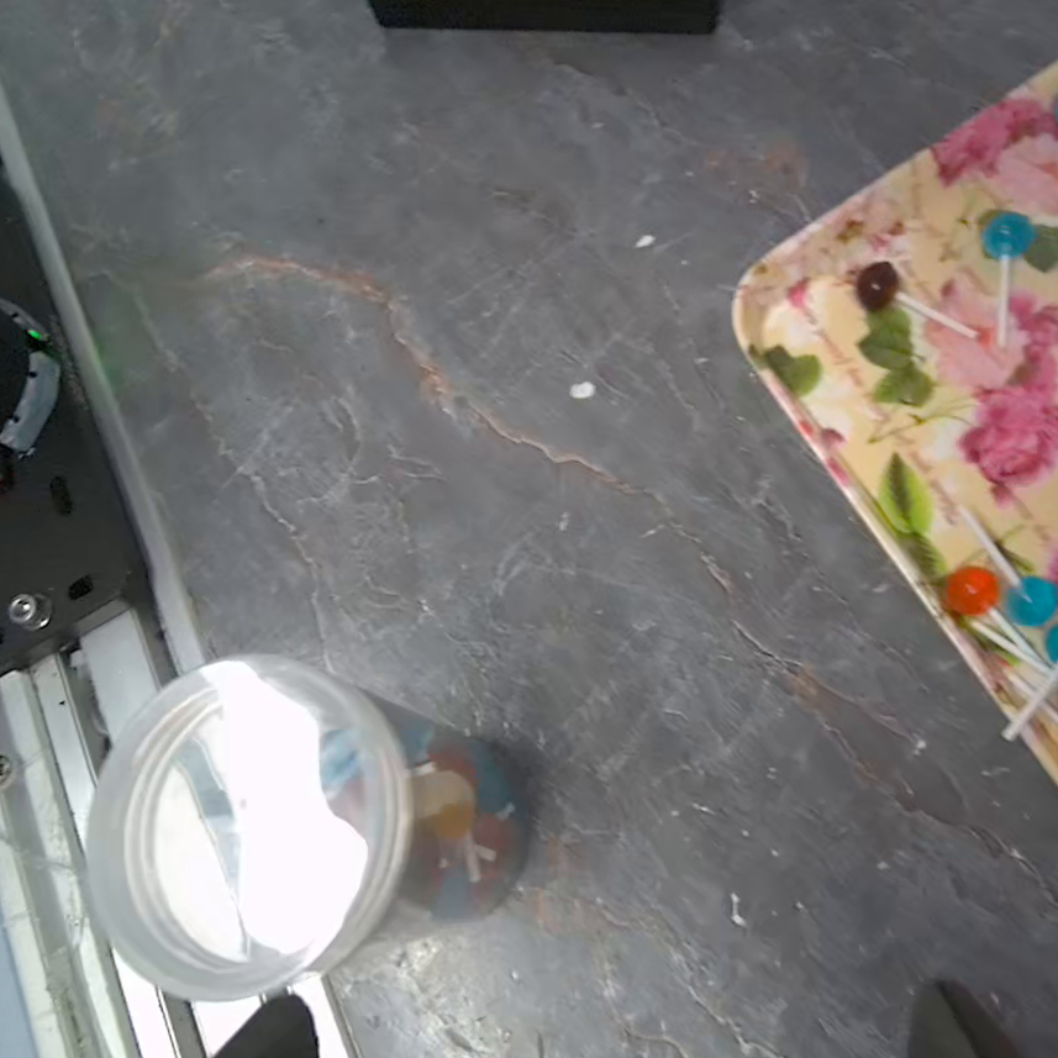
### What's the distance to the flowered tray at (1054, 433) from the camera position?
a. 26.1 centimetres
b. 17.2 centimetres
a. 26.1 centimetres

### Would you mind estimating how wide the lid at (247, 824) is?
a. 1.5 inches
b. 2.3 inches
b. 2.3 inches

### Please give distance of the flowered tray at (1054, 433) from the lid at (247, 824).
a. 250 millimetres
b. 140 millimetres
a. 250 millimetres

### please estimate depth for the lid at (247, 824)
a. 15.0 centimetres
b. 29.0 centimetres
a. 15.0 centimetres

